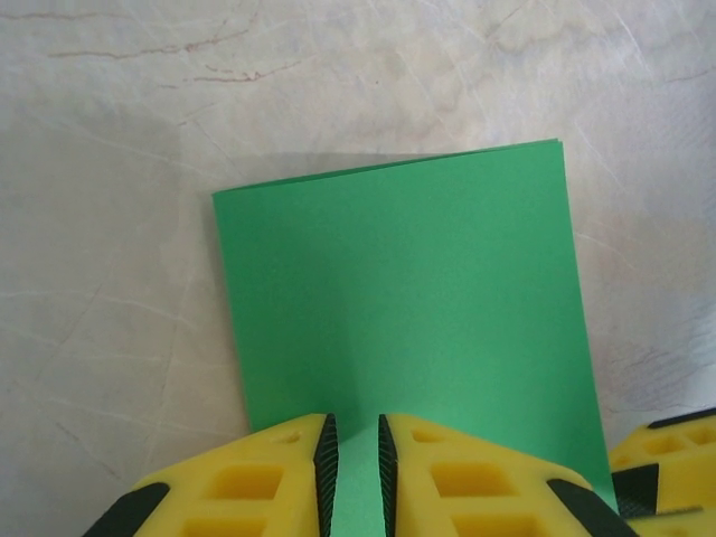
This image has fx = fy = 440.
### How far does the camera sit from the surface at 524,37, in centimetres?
approx. 10.5 centimetres

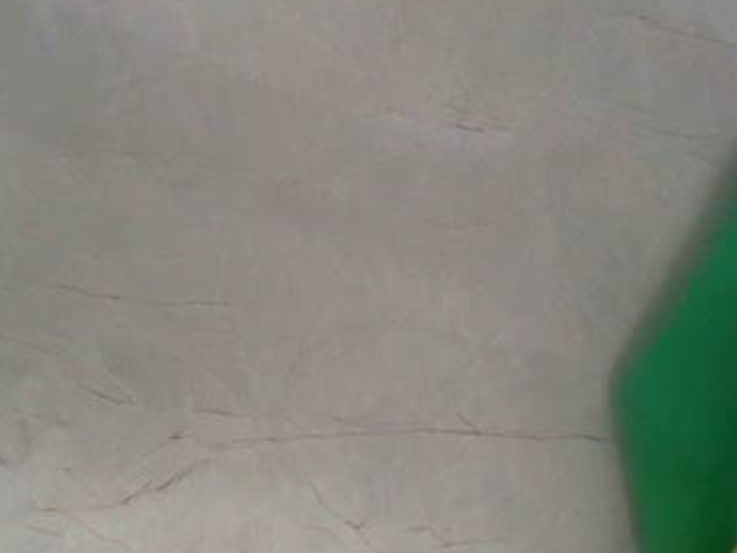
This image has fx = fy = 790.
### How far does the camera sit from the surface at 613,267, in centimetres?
approx. 22.3 centimetres

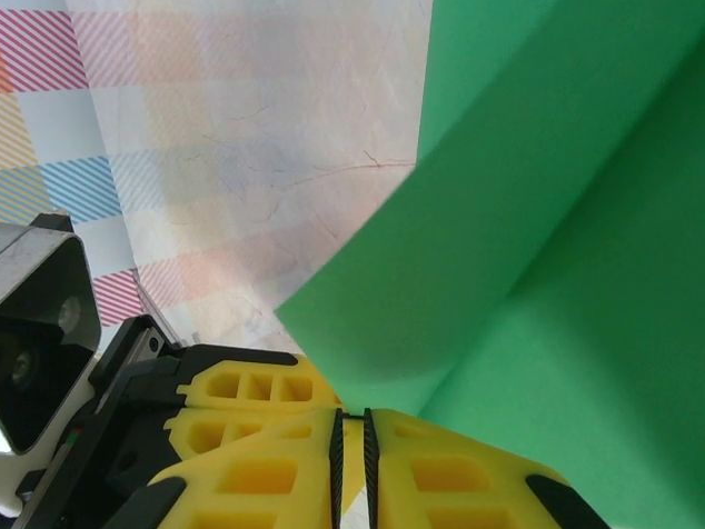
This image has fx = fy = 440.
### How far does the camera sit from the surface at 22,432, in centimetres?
approx. 11.3 centimetres

